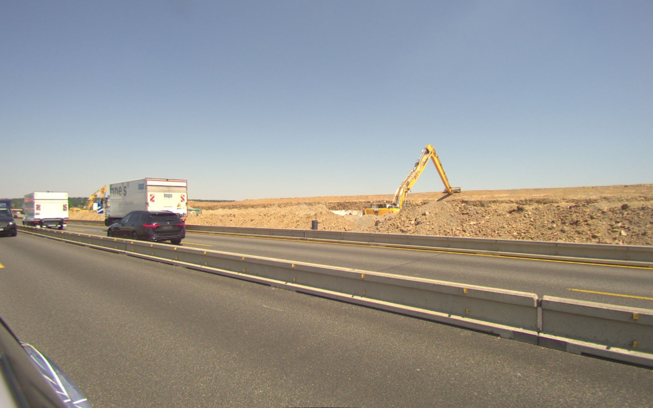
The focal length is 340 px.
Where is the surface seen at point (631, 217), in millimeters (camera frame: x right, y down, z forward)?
(11499, 530, 12574)

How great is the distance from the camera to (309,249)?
12.4 metres

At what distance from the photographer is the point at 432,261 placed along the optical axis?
9268 mm

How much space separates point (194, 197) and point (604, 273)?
19.6 meters

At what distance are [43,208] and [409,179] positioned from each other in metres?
30.0

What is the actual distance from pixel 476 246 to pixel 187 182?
16.9 metres

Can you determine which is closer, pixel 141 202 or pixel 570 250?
pixel 570 250

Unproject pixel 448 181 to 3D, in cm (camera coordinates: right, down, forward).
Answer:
(1487, -250, 3986)

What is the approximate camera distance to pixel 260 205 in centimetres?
6351

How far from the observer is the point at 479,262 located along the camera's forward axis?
893cm

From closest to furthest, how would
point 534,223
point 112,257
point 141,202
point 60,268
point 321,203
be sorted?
point 60,268, point 112,257, point 534,223, point 141,202, point 321,203

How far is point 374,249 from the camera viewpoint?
12.5 m

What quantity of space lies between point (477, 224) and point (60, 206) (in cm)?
2955

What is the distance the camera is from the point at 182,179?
2066 centimetres

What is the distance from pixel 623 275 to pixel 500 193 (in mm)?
33076

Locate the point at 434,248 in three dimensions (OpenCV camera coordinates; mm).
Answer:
(3872, 1519, 11590)

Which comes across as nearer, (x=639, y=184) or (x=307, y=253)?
(x=307, y=253)

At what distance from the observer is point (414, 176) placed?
32301 mm

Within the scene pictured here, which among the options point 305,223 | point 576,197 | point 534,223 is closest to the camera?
point 534,223

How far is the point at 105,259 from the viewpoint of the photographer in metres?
10.5

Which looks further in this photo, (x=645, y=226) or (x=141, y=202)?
(x=141, y=202)

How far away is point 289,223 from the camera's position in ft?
80.5

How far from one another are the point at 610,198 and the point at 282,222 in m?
29.5
